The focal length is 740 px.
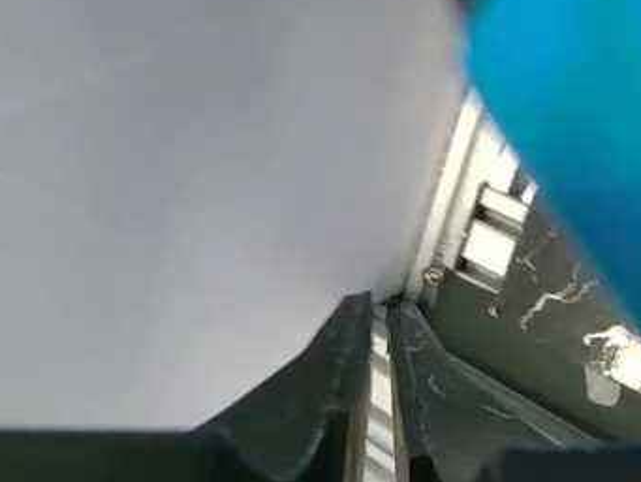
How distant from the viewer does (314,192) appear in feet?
1.05

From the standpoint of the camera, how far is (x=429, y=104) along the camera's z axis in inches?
13.98

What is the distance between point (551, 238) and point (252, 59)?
0.508ft

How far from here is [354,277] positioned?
38.5cm

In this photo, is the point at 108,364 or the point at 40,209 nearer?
the point at 40,209

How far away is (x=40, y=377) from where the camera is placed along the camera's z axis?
24.6 cm

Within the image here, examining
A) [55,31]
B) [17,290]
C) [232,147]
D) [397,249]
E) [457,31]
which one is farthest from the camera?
[397,249]

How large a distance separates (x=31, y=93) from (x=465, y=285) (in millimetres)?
233

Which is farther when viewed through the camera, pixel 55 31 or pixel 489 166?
pixel 489 166

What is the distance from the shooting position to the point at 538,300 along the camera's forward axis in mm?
329

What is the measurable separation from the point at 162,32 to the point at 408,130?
0.16 meters

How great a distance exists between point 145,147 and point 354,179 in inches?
4.94

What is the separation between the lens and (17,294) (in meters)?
0.22

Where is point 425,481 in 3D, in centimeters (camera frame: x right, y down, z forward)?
(1.1, 2.5, 7.6)

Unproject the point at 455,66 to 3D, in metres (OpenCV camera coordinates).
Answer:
(0.067, -0.086, 0.357)

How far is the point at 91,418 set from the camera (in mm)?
275

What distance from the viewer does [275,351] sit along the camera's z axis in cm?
35.9

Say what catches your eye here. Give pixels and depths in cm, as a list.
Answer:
- grey wall (66,44): 19.7 cm
